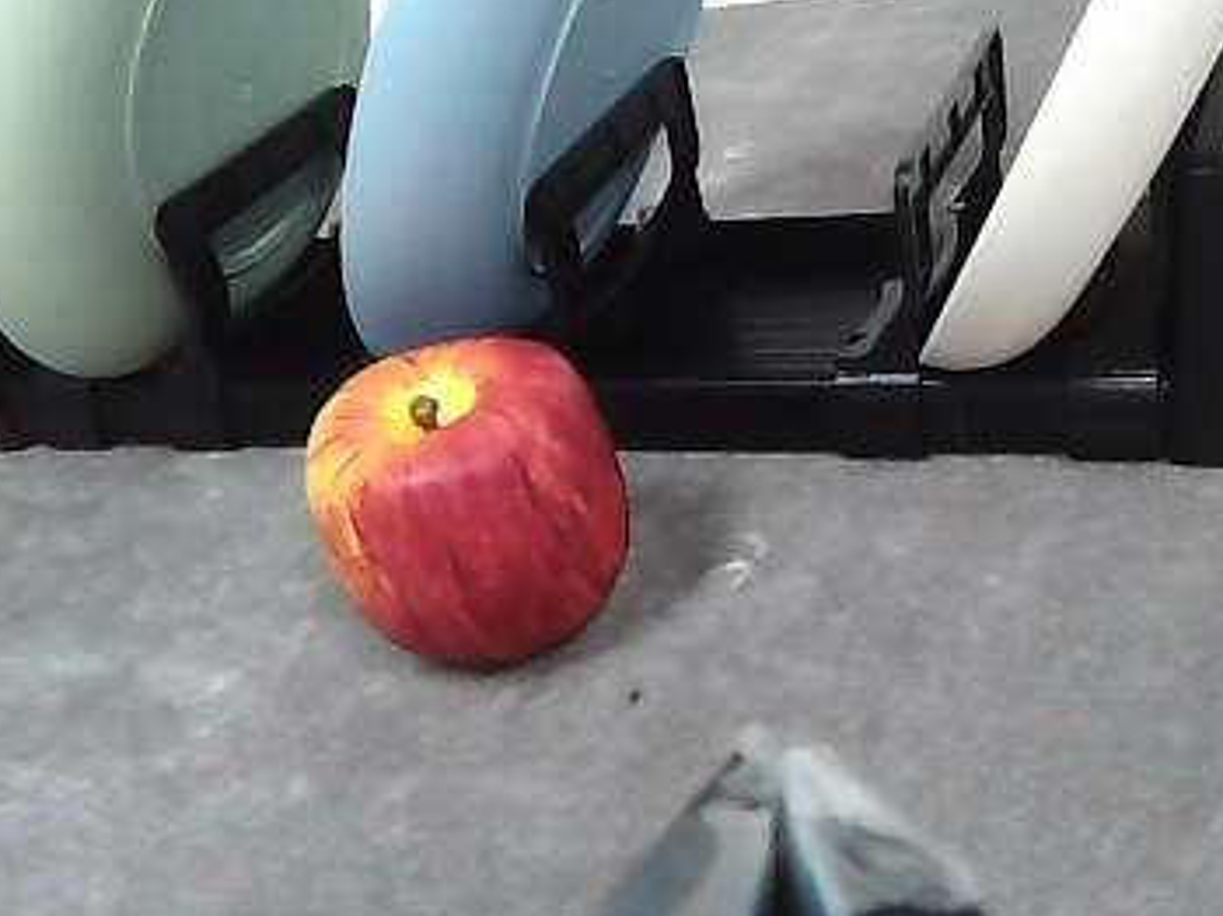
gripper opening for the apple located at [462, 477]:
0.065 metres
